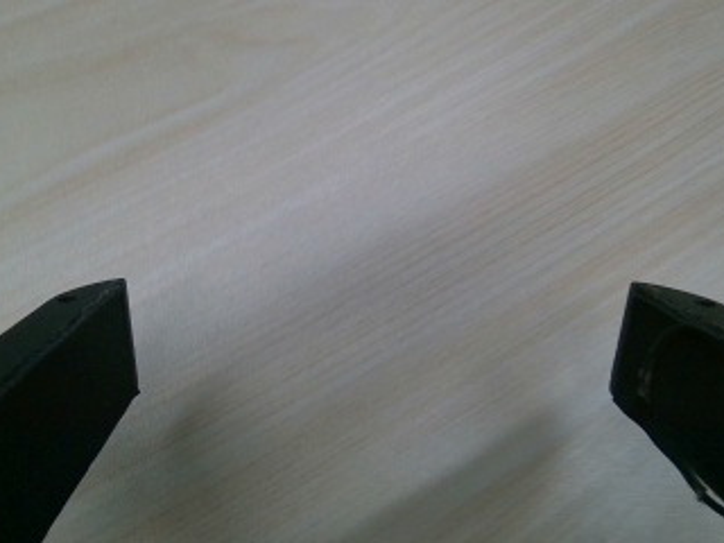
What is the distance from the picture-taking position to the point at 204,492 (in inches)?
5.01

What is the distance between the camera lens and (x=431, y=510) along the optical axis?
13.1 centimetres

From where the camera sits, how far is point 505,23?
0.191 metres

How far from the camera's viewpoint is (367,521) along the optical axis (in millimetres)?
129

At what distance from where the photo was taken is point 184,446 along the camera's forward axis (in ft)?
0.428

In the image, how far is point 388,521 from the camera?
0.129 m

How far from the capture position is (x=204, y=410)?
13.4 cm
